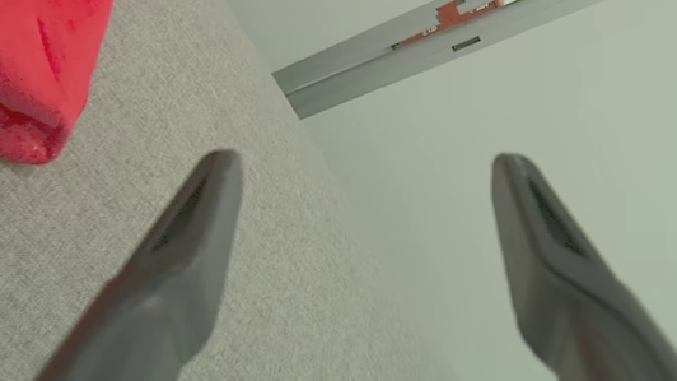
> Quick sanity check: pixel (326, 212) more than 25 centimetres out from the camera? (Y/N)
Y
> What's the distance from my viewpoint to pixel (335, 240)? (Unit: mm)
466 millimetres
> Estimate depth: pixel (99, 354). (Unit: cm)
7.0 centimetres
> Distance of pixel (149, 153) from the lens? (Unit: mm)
282 millimetres
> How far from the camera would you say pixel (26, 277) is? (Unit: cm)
20.7 centimetres
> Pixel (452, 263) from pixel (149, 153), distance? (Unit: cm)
69.5 centimetres
